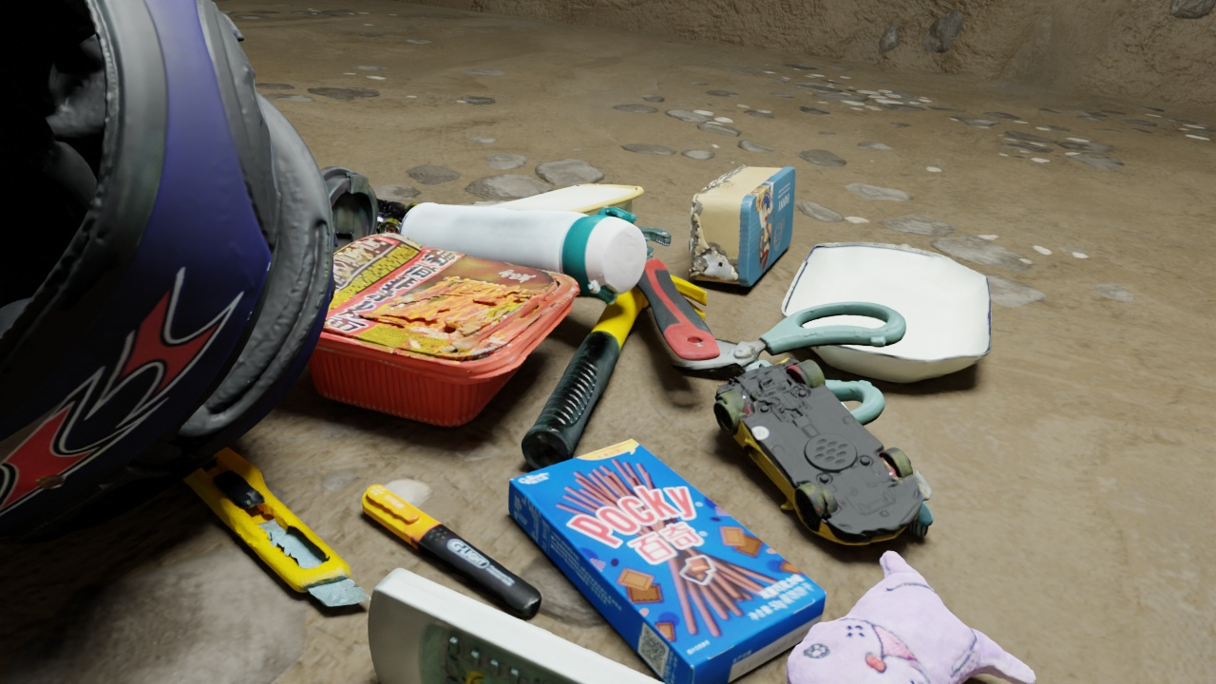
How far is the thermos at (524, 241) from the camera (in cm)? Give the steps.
Edges: (408, 210), (639, 282)
Real size across the line of sight ≈ 19.6 cm
Apparent size = sqrt((639 - 408)^2 + (282 - 210)^2) = 242 px
Focal length ≈ 870 px
Depth = focal length * real size / apparent size = 870 * 19.6 / 242 = 70.5 cm
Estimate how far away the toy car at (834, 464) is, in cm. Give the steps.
Edges: (756, 368), (923, 537)
Real size across the line of sight ≈ 14.2 cm
Apparent size = sqrt((923 - 756)^2 + (537 - 368)^2) = 238 px
Depth = focal length * real size / apparent size = 870 * 14.2 / 238 = 51.9 cm
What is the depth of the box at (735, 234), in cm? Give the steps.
Edges: (743, 166), (743, 287)
Real size across the line of sight ≈ 11.9 cm
Apparent size = 287 - 166 = 121 px
Depth = focal length * real size / apparent size = 870 * 11.9 / 121 = 85.6 cm
